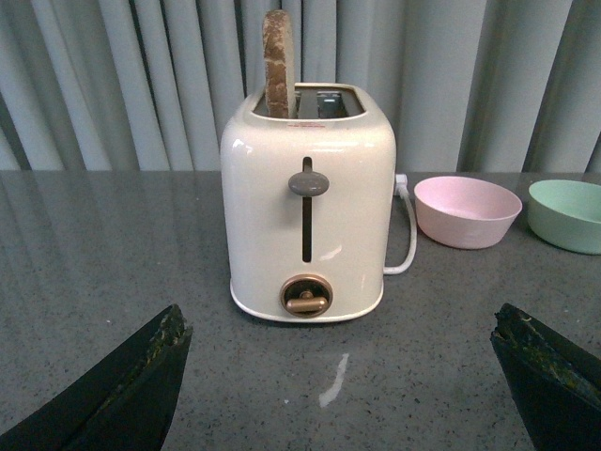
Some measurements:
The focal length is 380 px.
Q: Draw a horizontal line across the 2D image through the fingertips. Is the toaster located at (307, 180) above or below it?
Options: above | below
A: above
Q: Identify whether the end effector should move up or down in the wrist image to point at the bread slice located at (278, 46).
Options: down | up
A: up
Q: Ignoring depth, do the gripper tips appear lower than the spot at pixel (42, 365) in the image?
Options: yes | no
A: no
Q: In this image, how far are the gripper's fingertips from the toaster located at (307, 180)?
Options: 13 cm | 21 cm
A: 13 cm
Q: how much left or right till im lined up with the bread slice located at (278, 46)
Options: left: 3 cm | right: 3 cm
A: left: 3 cm
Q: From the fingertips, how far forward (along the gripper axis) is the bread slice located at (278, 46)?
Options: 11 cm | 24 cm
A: 24 cm
